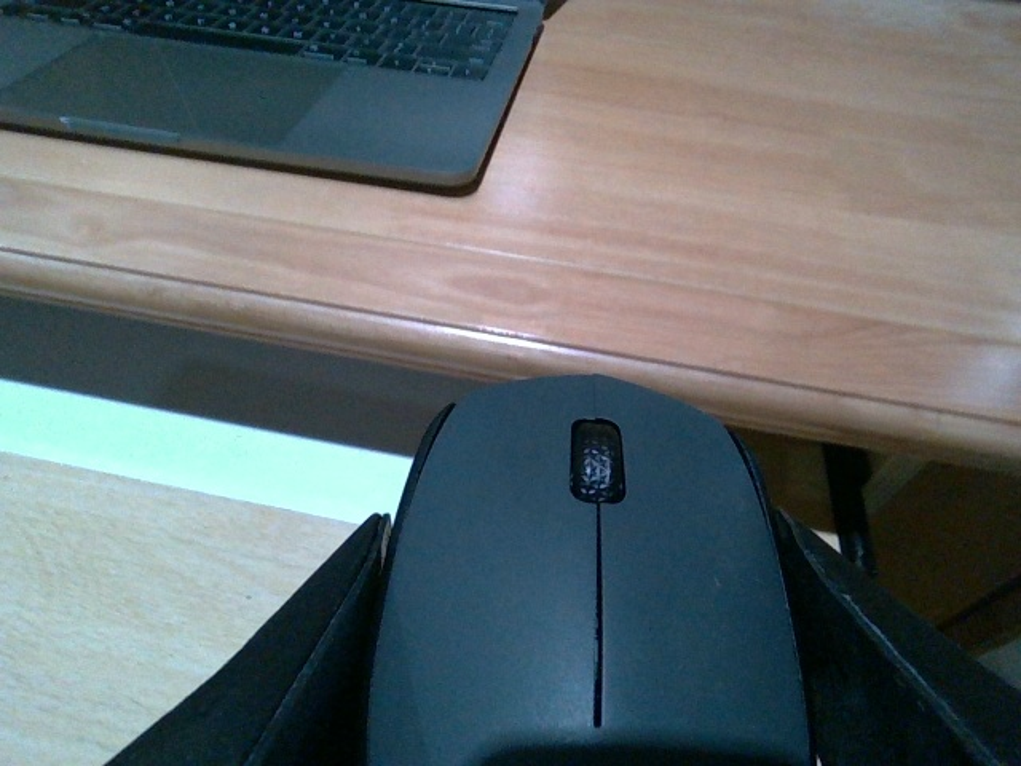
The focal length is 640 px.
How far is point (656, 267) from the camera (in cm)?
20.9
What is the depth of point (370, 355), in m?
0.199
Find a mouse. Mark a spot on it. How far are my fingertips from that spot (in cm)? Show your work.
Where the fingertips would meet: pixel (561, 533), depth ≈ 10.0 cm
Mouse: pixel (583, 605), depth ≈ 7.8 cm
Forward = object depth - fingertip depth = 7.8 - 10.0 = -2.2 cm
Right of the fingertips ≈ 0.1 cm
Down from the fingertips ≈ 0.4 cm
Straight-line distance = √(forward² + right² + down²) = √((-2.2)² + 0.1² + 0.4²) = 2.2 cm
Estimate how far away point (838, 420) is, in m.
0.181
